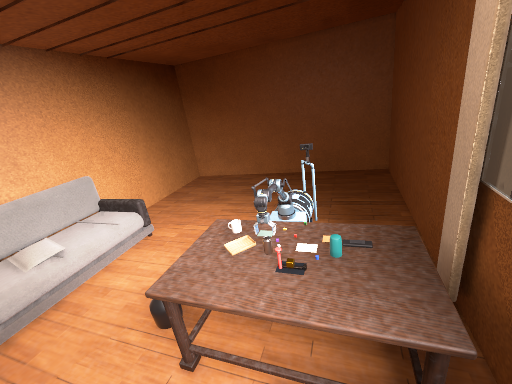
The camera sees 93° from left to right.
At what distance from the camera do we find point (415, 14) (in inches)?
125.98

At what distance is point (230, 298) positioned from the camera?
56.62 inches

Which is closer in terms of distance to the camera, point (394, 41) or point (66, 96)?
point (66, 96)

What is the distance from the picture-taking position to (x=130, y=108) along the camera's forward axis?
4936 millimetres

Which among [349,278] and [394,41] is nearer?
[349,278]

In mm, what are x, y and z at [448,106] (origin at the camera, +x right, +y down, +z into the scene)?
(1745, -775, 2187)

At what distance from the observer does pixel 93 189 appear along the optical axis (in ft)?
13.223

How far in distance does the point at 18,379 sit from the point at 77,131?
336.0cm

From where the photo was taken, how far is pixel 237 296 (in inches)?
56.89

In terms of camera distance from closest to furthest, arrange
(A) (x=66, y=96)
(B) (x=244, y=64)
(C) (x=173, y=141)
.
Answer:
1. (A) (x=66, y=96)
2. (B) (x=244, y=64)
3. (C) (x=173, y=141)

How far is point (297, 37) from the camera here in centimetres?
507.3

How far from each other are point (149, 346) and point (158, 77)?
556.6cm

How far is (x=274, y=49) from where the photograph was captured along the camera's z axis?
17.389 ft

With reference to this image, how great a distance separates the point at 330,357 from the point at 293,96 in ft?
16.668

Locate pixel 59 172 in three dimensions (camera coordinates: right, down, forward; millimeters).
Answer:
(-3021, -300, 3710)

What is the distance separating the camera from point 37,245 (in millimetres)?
2944

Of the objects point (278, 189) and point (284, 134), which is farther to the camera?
point (284, 134)

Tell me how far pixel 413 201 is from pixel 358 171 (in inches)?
89.72

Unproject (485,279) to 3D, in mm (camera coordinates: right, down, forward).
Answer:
(1543, 588, 1622)

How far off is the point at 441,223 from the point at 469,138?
1.199 m

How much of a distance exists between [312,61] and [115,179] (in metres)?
4.678

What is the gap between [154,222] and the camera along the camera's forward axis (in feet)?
14.913

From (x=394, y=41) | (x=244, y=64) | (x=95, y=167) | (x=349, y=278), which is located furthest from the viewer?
(x=244, y=64)
